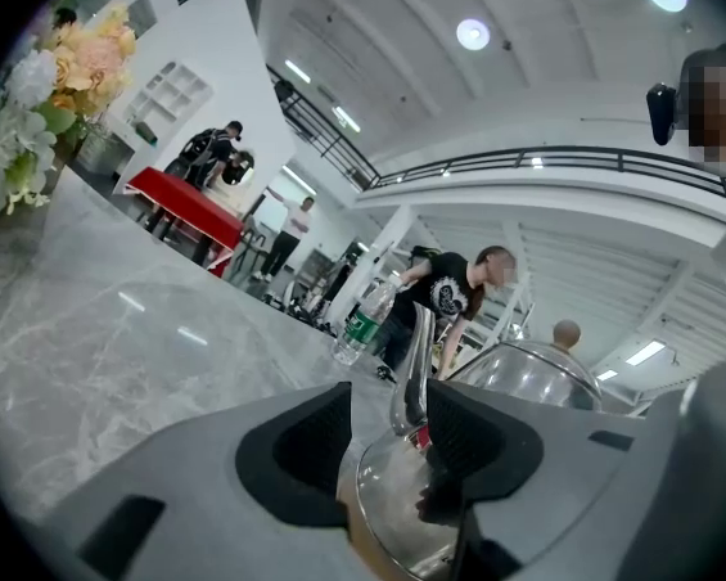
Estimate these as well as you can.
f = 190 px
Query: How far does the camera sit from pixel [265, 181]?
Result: 268 centimeters
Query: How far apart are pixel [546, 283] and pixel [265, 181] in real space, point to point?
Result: 479 centimeters
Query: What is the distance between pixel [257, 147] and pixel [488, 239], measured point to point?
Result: 396 centimeters
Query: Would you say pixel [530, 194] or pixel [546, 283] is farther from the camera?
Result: Pixel [546, 283]
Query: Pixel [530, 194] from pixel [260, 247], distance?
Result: 381 centimeters
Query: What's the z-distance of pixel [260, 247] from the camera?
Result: 314 centimeters
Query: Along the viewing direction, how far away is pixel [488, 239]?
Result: 273 centimeters
